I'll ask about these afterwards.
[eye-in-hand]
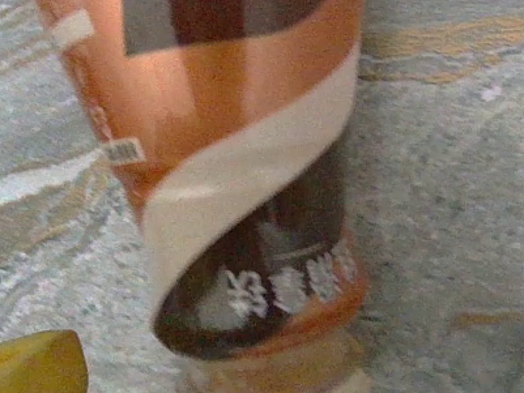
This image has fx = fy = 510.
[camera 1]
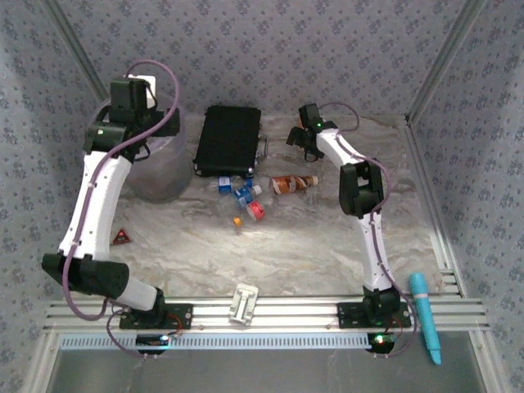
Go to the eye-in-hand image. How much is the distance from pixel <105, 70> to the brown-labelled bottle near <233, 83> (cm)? 1.8 centimetres
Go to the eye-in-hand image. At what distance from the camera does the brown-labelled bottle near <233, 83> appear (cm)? 6.7 centimetres
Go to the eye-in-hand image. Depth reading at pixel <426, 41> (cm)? 10.0 centimetres
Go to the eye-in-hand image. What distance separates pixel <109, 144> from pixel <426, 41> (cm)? 6.6 centimetres
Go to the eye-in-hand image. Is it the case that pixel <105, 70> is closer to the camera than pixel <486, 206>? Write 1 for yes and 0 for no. 1
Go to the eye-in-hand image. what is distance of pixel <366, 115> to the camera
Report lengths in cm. 10.5 centimetres
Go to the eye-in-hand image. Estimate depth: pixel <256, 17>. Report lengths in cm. 6.5 centimetres
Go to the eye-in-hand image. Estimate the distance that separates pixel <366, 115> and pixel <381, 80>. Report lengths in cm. 0.8 centimetres
